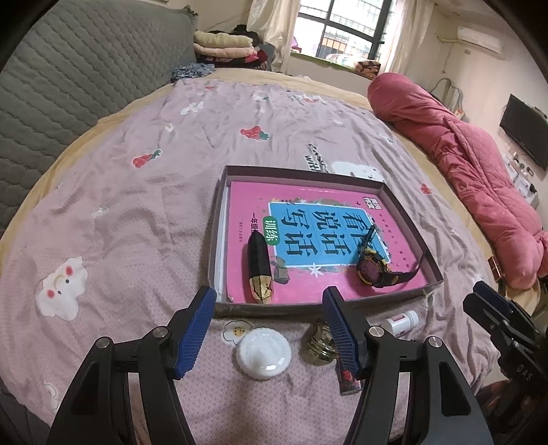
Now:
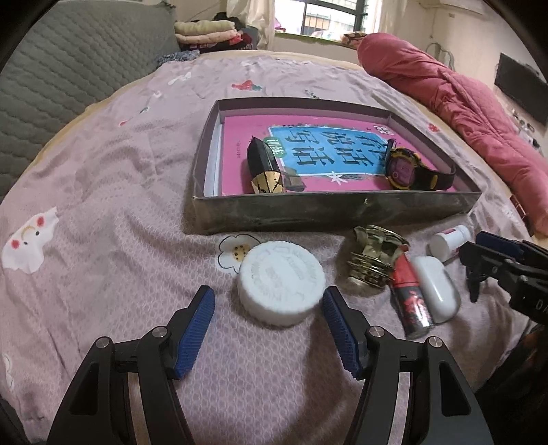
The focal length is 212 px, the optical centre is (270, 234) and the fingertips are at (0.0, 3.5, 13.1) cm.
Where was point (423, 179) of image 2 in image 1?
[386, 277]
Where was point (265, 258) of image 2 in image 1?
[255, 340]
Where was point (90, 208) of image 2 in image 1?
[118, 274]
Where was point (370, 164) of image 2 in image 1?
[348, 252]
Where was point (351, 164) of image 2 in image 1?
[331, 254]
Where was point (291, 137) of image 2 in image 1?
[286, 218]
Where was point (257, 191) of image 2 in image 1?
[253, 292]
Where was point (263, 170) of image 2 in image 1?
[259, 273]
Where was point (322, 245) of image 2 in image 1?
[293, 329]
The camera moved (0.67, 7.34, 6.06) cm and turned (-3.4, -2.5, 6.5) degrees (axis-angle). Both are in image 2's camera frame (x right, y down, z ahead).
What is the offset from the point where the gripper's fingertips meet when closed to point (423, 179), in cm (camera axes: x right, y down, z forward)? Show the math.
Match in image 1: (386, 277)
Lens distortion: too large to triangulate
Estimated depth ≈ 15.2 cm
Right of the camera ≈ 13.9 cm
Down from the camera ≈ -5.1 cm
From the fingertips = (right, down, depth) − fingertips = (13.9, -5.1, 15.2) − (0.0, 3.5, 13.1) = (13.9, -8.6, 2.1) cm
Between the fingers? no
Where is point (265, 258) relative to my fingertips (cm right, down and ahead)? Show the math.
Match in image 1: (255, 340)
Lens distortion: too large to triangulate
Estimated depth ≈ 12.0 cm
Right of the camera = (x − centre x) × depth ÷ focal length = (265 − 270) × 12.0 ÷ 212 = -0.3 cm
Down from the camera = (y − centre y) × depth ÷ focal length = (258 − 234) × 12.0 ÷ 212 = 1.4 cm
From the fingertips = (right, down, depth) − fingertips = (-0.3, 1.4, 12.0) − (0.0, 3.5, 13.1) = (-0.3, -2.1, -1.1) cm
Between the fingers? no
